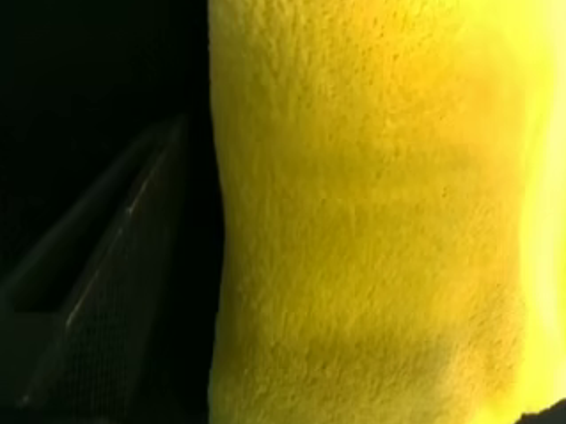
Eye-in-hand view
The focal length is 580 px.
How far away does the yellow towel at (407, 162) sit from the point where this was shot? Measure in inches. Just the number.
4.5
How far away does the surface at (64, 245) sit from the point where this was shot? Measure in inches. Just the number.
3.4
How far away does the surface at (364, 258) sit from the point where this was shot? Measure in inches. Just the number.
4.3
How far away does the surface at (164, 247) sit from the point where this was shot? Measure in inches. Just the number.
4.2
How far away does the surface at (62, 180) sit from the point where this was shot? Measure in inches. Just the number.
4.5
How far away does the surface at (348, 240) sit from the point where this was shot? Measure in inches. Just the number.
4.3
